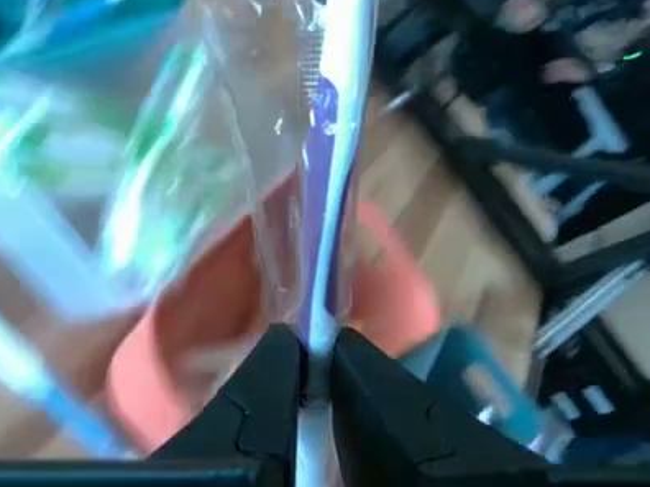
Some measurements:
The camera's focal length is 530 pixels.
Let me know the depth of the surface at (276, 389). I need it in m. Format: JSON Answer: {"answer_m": 0.074}
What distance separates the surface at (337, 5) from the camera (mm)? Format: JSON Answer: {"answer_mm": 82}
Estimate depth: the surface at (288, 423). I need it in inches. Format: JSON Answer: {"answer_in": 2.6}
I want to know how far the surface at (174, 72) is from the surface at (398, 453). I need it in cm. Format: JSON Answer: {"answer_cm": 30.8}
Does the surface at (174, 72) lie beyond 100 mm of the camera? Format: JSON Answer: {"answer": true}
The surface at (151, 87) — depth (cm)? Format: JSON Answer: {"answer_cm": 31.8}
